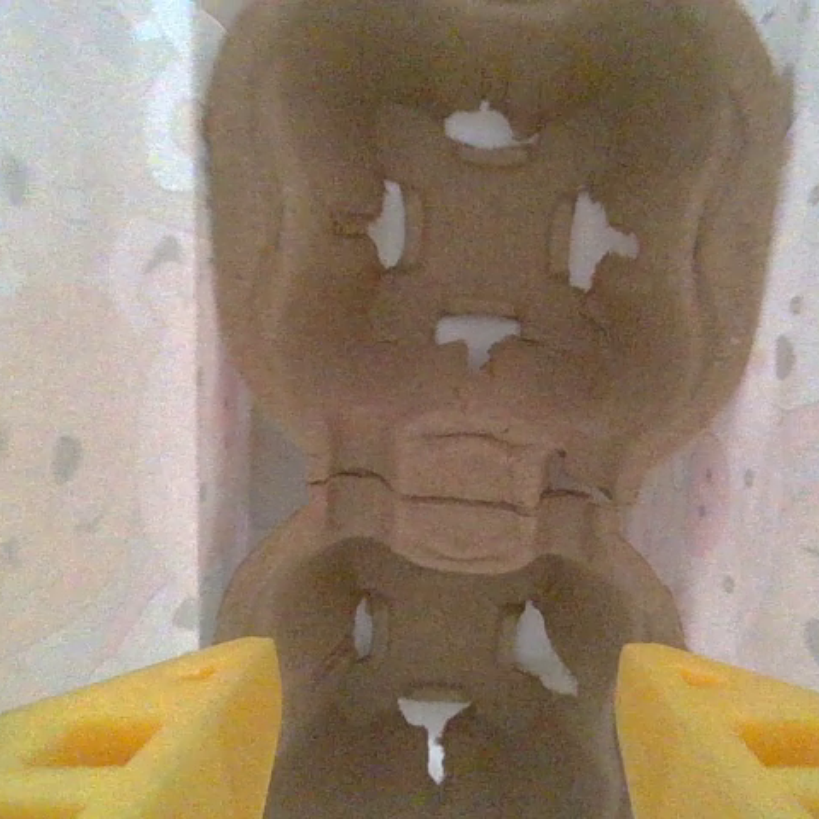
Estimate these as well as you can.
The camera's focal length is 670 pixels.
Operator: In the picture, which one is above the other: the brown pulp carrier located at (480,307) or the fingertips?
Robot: the brown pulp carrier located at (480,307)
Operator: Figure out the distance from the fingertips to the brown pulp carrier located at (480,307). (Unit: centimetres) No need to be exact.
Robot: 10 cm
